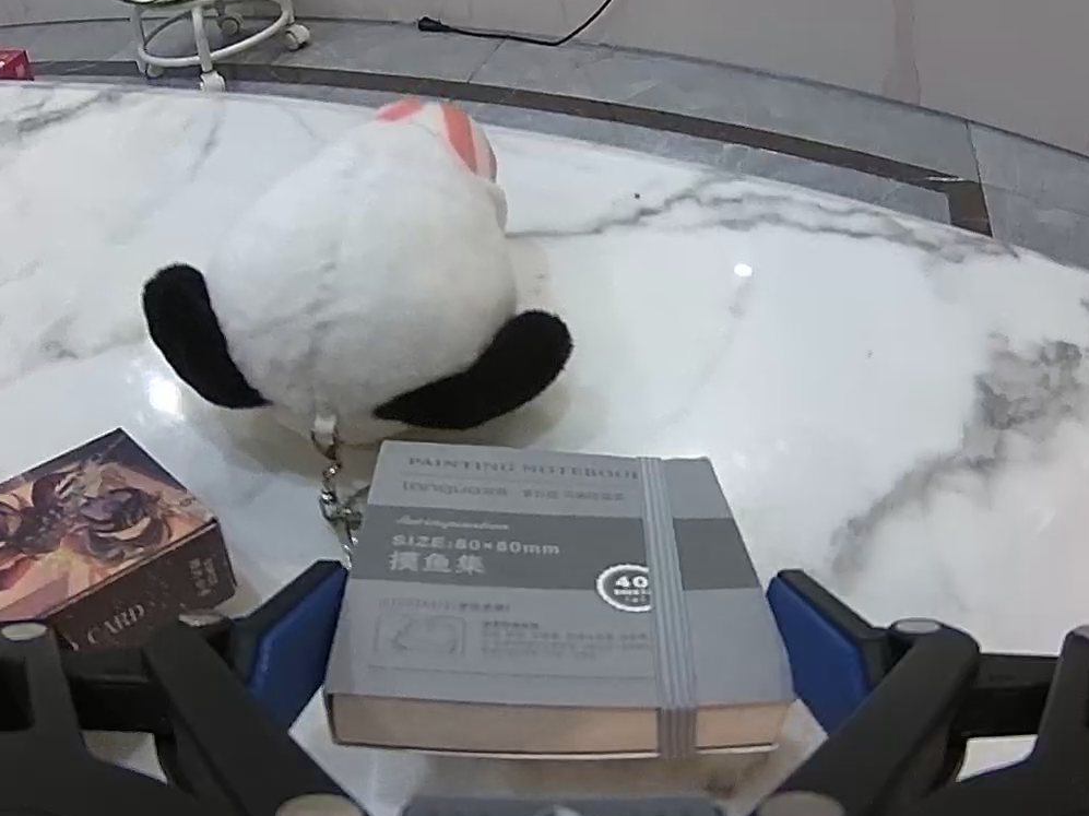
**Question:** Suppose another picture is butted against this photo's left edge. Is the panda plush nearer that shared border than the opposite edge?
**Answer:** yes

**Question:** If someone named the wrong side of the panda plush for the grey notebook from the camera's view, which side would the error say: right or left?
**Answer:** left

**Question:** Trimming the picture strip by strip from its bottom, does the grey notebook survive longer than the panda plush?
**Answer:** no

